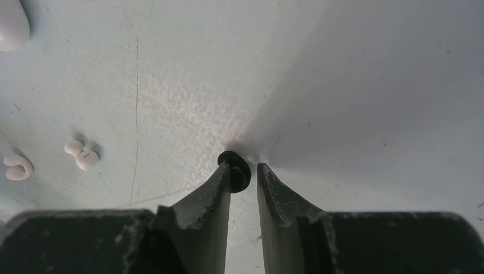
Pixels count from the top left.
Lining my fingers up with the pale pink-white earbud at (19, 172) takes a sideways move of 22.4 cm left.
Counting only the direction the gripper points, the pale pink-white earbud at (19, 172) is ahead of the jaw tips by 4.6 cm.
